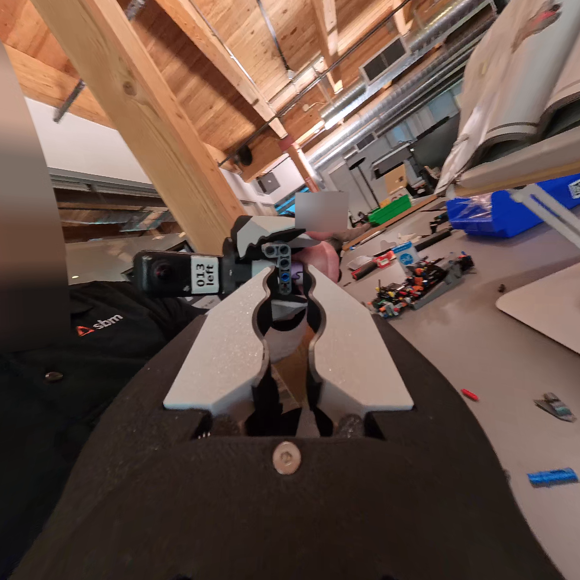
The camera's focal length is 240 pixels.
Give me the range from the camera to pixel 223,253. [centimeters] 25.7
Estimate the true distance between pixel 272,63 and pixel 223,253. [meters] 4.617
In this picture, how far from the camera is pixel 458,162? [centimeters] 32.5
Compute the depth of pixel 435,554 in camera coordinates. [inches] 1.5
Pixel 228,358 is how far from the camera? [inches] 3.0
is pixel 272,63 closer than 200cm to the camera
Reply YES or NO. NO
